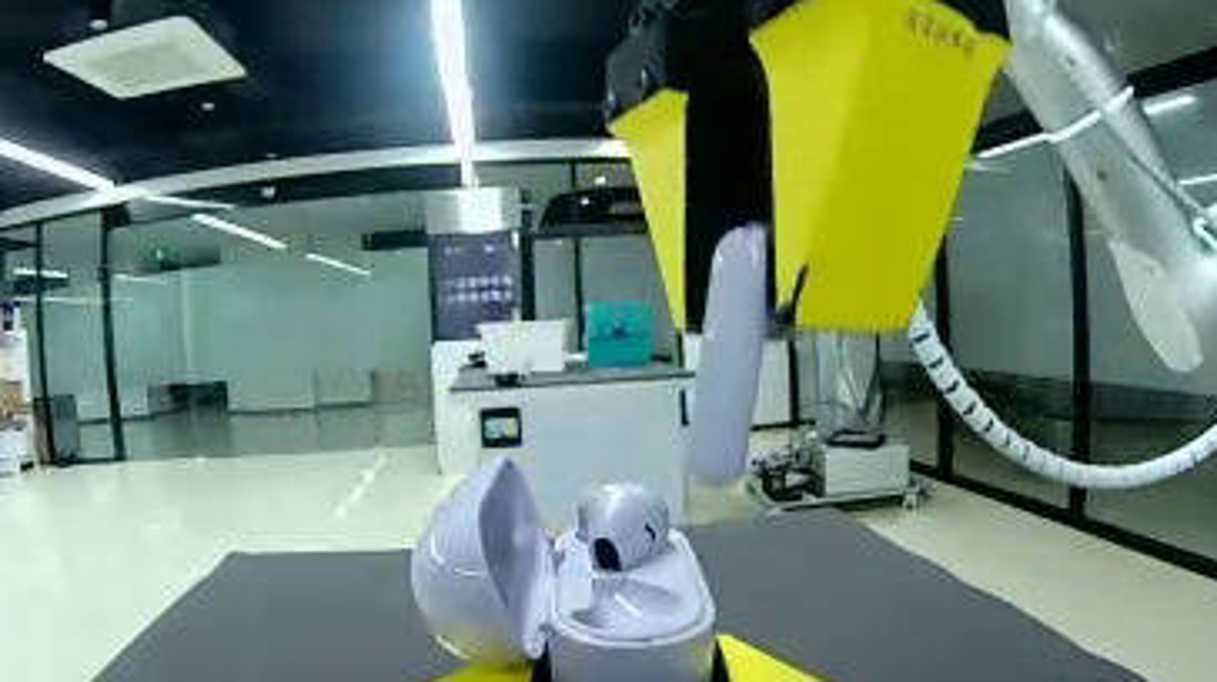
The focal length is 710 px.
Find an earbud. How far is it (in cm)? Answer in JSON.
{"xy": [623, 519], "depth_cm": 10.8}
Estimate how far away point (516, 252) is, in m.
4.390
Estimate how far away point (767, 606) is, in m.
0.531
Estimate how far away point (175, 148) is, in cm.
394.3
